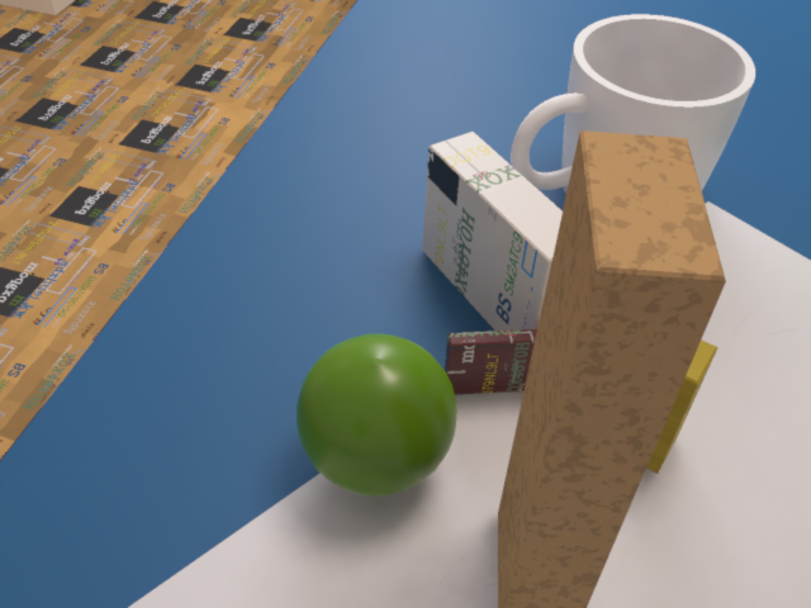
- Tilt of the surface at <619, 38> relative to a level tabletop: 88 deg
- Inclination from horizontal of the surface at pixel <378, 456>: 65 deg
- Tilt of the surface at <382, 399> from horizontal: 26 deg
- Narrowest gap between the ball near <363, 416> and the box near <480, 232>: 5.8 centimeters
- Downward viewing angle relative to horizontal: 46 deg
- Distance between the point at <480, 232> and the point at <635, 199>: 20.8 centimeters
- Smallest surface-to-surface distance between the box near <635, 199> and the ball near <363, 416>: 2.5 centimeters
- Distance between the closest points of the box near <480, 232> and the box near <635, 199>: 8.3 centimeters
